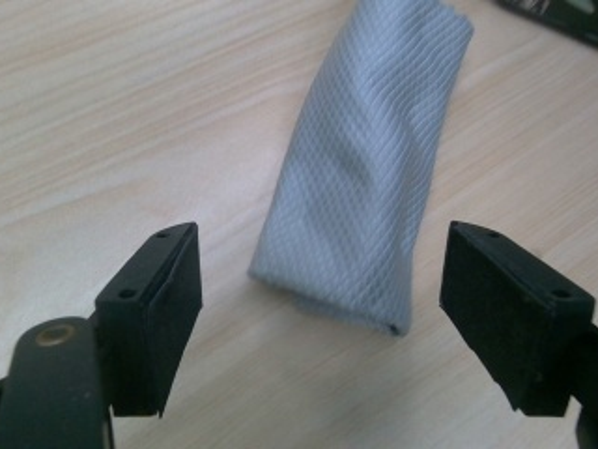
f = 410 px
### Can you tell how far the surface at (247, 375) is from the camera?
14.0 centimetres

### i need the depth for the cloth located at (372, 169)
13.7 centimetres

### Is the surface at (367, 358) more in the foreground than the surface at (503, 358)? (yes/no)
no

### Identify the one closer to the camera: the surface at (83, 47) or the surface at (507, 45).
the surface at (83, 47)

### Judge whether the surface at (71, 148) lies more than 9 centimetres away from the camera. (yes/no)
yes

